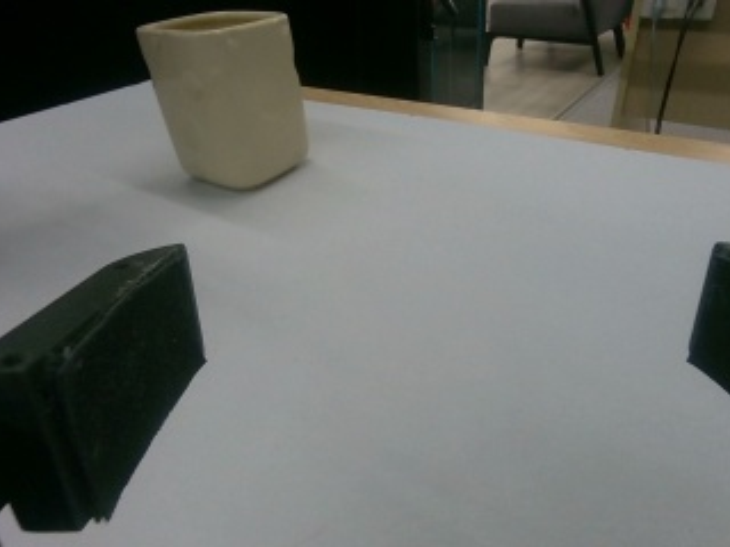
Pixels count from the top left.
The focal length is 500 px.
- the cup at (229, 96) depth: 0.327 metres.
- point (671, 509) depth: 0.146 metres.
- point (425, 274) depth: 0.266 metres.
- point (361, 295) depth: 0.257 metres.
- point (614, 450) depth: 0.166 metres.
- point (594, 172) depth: 0.346 metres.
